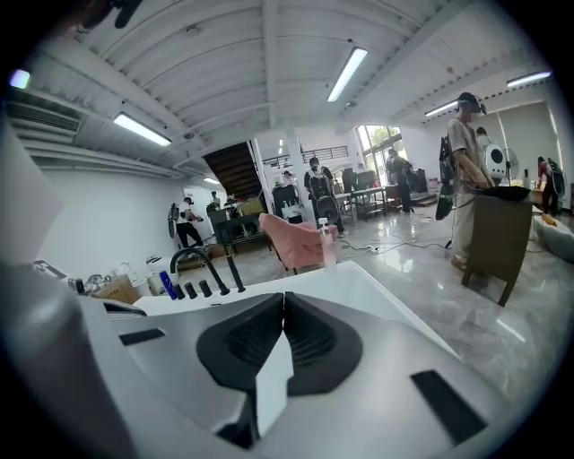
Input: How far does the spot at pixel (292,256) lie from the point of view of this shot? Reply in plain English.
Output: The spot at pixel (292,256) sits 1.27 m from the camera.
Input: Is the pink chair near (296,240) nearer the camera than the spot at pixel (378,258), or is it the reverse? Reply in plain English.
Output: Between the pink chair near (296,240) and the spot at pixel (378,258), the one more in the foreground is the pink chair near (296,240).
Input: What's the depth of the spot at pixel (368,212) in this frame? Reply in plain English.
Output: In camera coordinates, the spot at pixel (368,212) has a depth of 3.44 m.
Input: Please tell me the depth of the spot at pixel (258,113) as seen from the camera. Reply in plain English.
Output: The depth of the spot at pixel (258,113) is 2.35 m.
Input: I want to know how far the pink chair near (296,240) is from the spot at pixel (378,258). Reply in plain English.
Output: The distance separating the pink chair near (296,240) and the spot at pixel (378,258) is roughly 1.20 m.
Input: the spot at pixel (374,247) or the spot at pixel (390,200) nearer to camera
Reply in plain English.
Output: Comparing the spot at pixel (374,247) and the spot at pixel (390,200), the smaller distance from the camera belongs to the spot at pixel (374,247).
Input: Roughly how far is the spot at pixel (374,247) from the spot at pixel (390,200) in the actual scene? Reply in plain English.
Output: Taking depth into account, the spot at pixel (374,247) and the spot at pixel (390,200) are 2.74 m apart.
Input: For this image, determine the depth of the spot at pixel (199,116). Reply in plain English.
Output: Looking through the camera, the spot at pixel (199,116) is about 1.83 m away.
